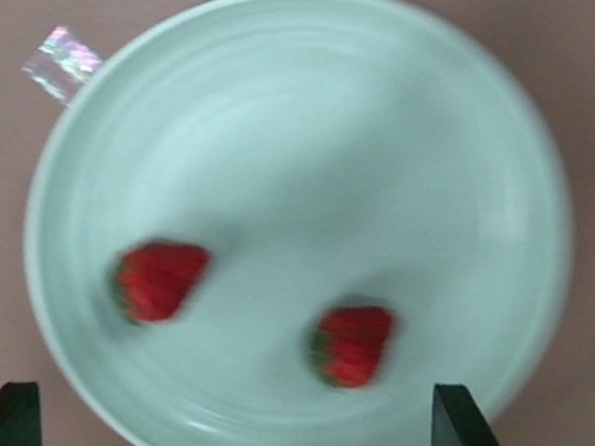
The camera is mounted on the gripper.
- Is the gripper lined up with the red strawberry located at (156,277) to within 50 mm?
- Yes
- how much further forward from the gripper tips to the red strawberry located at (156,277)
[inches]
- Roughly 3.0 in ahead of the tips.
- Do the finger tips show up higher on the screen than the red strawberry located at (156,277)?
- No.
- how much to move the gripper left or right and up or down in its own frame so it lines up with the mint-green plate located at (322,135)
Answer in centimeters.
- The gripper should go 2.6 cm to the right and 5.9 cm up.
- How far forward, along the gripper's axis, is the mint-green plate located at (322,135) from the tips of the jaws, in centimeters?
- 9.7 cm from the fingertips.
